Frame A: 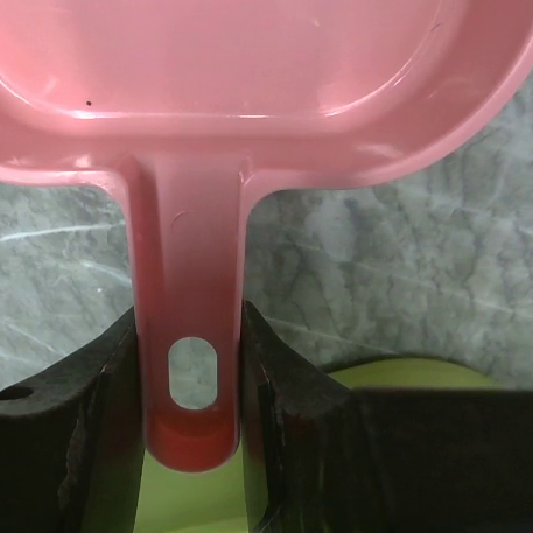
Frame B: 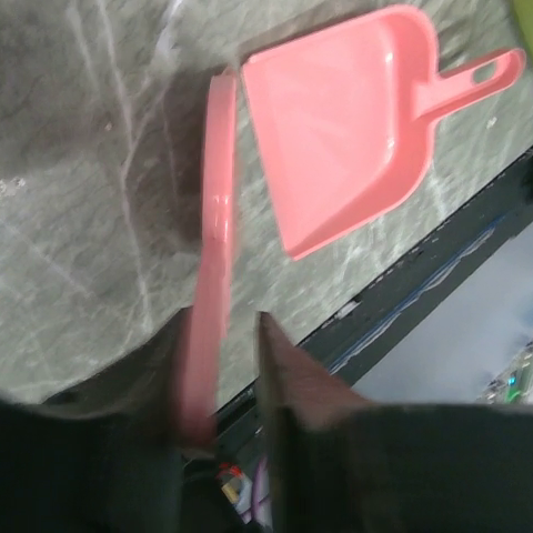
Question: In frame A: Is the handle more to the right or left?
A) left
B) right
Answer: A

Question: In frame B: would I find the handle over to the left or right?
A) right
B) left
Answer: A

